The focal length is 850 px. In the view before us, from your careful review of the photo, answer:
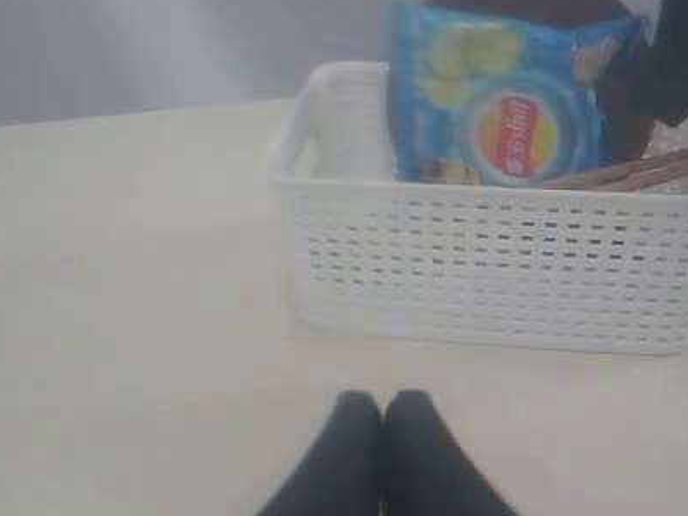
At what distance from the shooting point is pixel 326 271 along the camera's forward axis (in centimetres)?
40.9

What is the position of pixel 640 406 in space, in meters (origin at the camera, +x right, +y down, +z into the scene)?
(0.133, 0.066, 0.377)

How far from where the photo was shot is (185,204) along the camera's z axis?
1.838 ft

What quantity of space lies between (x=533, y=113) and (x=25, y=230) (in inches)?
12.67

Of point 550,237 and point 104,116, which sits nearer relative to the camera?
point 550,237

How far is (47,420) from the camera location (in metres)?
0.398

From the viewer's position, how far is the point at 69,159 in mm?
627

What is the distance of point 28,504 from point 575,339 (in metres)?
0.253

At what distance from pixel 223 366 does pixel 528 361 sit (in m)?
0.149

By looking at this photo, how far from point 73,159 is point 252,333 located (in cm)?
26.3

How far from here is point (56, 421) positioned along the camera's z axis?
1.302 ft

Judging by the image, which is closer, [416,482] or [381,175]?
[416,482]

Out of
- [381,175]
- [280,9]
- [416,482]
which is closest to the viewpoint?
[416,482]

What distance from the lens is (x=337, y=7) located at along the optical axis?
0.689 metres

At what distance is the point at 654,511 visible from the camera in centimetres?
32.9

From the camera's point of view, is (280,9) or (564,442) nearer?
(564,442)

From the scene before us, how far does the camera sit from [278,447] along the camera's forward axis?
372mm

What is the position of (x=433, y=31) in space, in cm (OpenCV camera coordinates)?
(4.7, -11.8, 44.0)

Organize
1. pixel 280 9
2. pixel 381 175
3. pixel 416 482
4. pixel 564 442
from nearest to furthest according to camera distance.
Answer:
1. pixel 416 482
2. pixel 564 442
3. pixel 381 175
4. pixel 280 9

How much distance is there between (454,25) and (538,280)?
0.142 metres

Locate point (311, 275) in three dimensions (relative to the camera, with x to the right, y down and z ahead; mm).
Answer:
(-16, 8, 413)

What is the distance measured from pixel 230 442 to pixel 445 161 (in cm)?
18.8

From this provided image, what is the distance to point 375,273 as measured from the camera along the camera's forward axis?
404 millimetres
